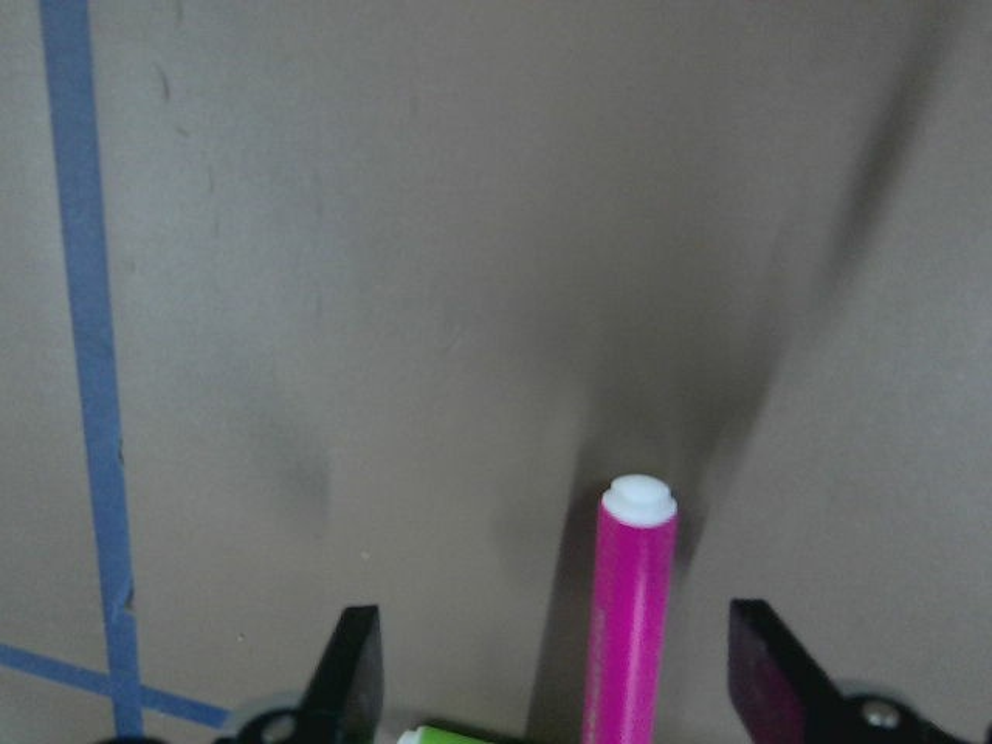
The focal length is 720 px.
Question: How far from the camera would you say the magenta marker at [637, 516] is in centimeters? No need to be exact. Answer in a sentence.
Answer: By my estimate, the magenta marker at [637, 516] is 15 centimetres from the camera.

